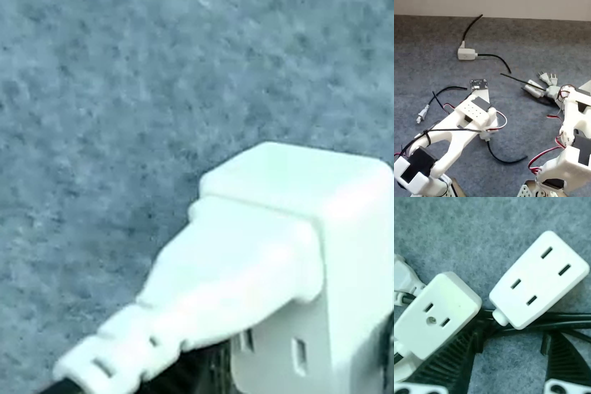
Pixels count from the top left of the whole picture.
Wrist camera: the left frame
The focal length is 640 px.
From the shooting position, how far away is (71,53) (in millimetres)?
110

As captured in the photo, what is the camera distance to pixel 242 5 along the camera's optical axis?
0.102 meters

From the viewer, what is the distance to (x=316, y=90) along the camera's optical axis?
105 mm

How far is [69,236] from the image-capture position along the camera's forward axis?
124 millimetres

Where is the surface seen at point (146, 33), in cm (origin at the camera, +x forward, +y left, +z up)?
(10.6, 0.8, 2.6)

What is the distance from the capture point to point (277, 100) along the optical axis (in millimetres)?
107

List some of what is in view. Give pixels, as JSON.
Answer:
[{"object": "white outlet cube", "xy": [362, 270]}, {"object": "white two-prong plug", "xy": [230, 276]}]

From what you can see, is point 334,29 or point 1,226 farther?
point 1,226

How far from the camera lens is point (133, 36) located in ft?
0.350

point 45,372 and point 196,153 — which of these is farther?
point 45,372

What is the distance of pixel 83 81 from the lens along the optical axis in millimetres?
111

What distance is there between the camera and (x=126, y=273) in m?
0.125

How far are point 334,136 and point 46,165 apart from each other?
5.1cm

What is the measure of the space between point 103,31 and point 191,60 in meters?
0.015

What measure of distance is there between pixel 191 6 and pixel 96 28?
0.016m

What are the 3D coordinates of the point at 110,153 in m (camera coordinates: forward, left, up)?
(0.116, 0.015, 0.007)
